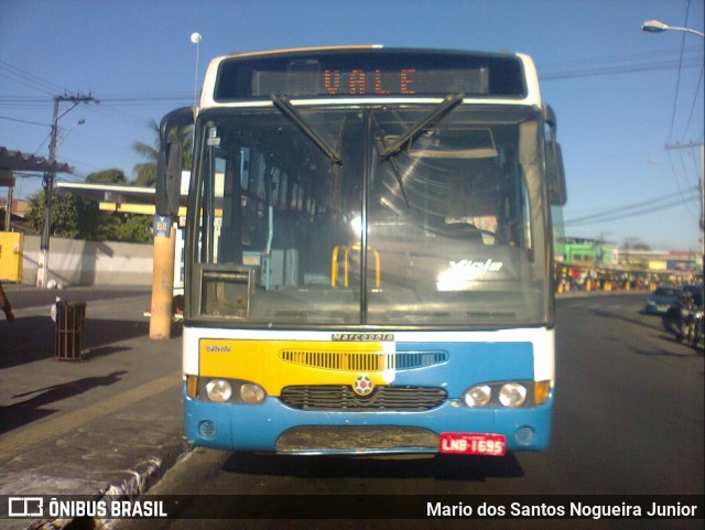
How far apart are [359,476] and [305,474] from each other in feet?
1.54

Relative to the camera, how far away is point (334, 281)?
4.66 metres

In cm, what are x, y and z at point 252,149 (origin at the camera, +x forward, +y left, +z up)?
(514, 77, 90)

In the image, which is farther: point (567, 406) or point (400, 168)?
point (567, 406)

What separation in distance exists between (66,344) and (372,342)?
7948 millimetres

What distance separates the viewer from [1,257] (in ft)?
98.9

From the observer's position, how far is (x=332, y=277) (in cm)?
468

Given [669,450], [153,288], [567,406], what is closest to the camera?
[669,450]

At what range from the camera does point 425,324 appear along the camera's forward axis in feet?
14.7

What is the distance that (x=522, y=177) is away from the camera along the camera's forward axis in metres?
4.84

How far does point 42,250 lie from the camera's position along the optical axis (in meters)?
31.2

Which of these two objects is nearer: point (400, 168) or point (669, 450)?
point (400, 168)

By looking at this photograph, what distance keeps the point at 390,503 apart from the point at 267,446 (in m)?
1.10

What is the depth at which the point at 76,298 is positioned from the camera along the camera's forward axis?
86.1 feet

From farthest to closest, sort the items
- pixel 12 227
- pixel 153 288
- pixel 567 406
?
1. pixel 12 227
2. pixel 153 288
3. pixel 567 406

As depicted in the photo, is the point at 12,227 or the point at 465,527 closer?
the point at 465,527

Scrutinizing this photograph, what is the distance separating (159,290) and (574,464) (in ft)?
35.3

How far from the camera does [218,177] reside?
4.97 metres

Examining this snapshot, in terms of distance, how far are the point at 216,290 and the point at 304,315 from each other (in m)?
0.67

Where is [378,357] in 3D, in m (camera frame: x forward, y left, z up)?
(4.41, -0.17, -0.61)

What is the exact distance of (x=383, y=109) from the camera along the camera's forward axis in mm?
4797

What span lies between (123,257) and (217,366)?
120ft

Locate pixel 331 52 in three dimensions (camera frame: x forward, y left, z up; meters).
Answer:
(5.16, 0.17, 1.66)
